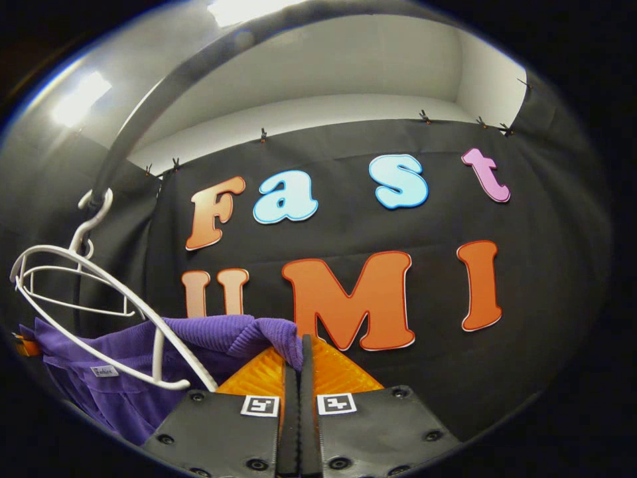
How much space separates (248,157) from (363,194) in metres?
0.556

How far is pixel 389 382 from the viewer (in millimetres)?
417

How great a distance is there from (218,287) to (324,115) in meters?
1.474

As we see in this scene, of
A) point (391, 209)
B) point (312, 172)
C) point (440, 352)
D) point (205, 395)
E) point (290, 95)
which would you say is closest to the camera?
point (205, 395)

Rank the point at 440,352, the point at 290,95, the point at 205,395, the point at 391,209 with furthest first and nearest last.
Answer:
the point at 290,95 > the point at 391,209 > the point at 440,352 > the point at 205,395

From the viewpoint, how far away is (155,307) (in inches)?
26.73

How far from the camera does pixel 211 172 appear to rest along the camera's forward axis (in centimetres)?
87.9

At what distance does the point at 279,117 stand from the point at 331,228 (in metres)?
1.372

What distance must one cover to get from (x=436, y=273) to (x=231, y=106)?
2.146 metres

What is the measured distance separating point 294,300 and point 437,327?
16.07 inches

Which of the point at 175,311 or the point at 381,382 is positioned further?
the point at 175,311

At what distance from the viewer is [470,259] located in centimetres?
49.8

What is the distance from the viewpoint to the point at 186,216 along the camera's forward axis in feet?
2.653

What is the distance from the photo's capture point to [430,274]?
513mm

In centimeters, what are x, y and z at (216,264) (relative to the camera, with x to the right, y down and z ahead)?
(-35.4, 10.1, 67.7)

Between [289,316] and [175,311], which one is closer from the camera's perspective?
[289,316]

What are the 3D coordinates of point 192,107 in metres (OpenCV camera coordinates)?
(-1.163, -1.471, 1.404)

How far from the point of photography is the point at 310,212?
2.179 ft

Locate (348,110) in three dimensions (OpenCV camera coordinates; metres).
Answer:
(0.261, -1.100, 1.329)

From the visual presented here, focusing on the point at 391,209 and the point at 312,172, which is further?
the point at 312,172

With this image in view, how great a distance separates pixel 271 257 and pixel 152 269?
632 mm

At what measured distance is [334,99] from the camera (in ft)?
4.656

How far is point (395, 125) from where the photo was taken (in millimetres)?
745
